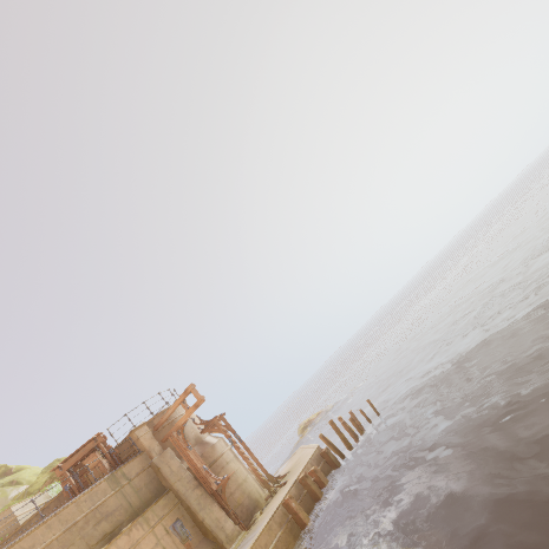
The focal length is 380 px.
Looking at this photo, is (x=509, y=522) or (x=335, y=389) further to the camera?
(x=335, y=389)

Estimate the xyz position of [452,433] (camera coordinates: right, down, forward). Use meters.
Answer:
(7.21, 6.37, 14.84)

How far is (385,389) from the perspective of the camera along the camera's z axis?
33.8m

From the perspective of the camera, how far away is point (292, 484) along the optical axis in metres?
18.5

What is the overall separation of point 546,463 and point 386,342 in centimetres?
6210

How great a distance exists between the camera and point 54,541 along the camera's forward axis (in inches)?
576

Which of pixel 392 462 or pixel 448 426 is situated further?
pixel 392 462

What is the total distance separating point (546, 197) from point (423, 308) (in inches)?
1027

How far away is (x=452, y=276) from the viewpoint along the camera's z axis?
70390mm

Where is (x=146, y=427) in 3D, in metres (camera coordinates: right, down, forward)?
(-6.10, 7.49, 19.54)

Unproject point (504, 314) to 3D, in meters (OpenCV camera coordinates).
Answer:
(14.22, 2.46, 22.12)

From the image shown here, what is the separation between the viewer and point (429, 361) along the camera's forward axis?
28.4 m

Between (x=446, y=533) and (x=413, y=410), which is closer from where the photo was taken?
(x=446, y=533)

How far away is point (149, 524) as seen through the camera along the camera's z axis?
1653 cm

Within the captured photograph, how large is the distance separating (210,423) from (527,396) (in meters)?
15.5

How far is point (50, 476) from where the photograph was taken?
24283mm

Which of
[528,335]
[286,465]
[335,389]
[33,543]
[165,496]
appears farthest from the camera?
[335,389]

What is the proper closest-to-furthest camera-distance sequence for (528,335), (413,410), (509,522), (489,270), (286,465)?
(509,522) → (528,335) → (413,410) → (286,465) → (489,270)

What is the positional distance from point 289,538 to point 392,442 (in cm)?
712

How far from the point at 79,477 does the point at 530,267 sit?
100 feet

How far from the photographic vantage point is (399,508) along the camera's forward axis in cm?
1360

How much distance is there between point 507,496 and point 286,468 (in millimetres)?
17245

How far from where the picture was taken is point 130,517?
16517 mm
